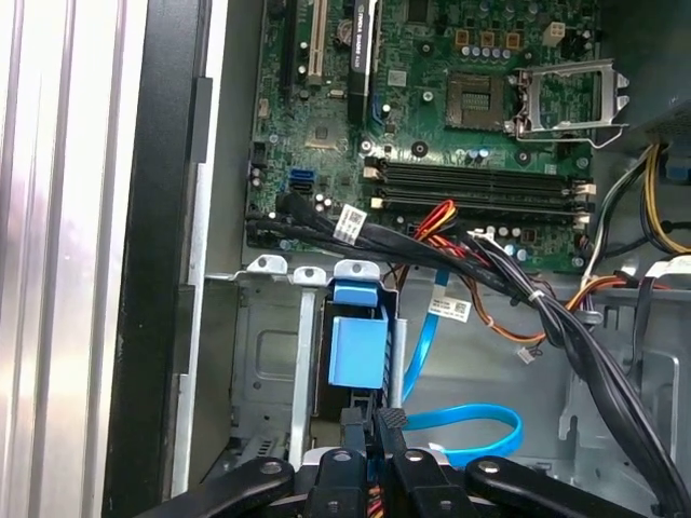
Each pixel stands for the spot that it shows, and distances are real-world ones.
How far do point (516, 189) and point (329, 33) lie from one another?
173 mm

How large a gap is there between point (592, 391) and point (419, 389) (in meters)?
0.131

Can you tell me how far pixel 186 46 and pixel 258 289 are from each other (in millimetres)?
192

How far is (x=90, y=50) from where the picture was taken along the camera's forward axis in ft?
1.076

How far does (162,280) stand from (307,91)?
0.206 metres

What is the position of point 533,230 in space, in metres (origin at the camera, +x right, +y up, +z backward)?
(0.133, 0.023, -0.298)

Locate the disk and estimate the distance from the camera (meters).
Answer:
(358,350), 0.164 meters

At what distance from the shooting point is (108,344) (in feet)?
1.051

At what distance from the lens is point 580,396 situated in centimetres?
25.9

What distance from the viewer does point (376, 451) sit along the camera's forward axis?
13.9cm

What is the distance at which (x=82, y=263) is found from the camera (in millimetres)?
323

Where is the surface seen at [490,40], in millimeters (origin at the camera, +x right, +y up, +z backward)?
(106, 160, -304)

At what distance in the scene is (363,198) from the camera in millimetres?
304

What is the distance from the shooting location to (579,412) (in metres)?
0.258

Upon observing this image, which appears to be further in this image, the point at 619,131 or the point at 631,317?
the point at 619,131

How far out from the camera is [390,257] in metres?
0.239

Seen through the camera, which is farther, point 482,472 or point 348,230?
point 348,230
